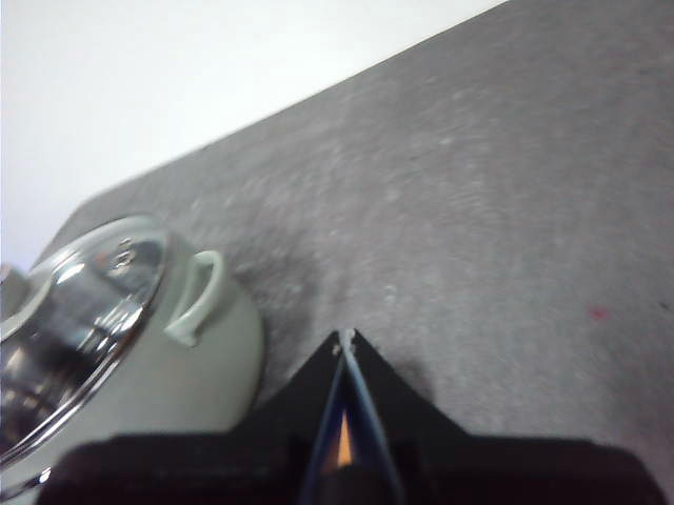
Could you figure out which of point 299,450 and point 36,209 is farther away? Use a full sentence.

Depth comparison of point 299,450 and point 36,209: the farther is point 36,209.

In this picture, how far from the camera is point 445,204? (in cm) Use a full sentence.

Judging by eye, point 445,204 is 44.3 cm from the camera.

If I'm looking through this camera, how far away is point 229,384? (in cm) Use a full sentence.

Point 229,384 appears at a camera distance of 35.8 cm.

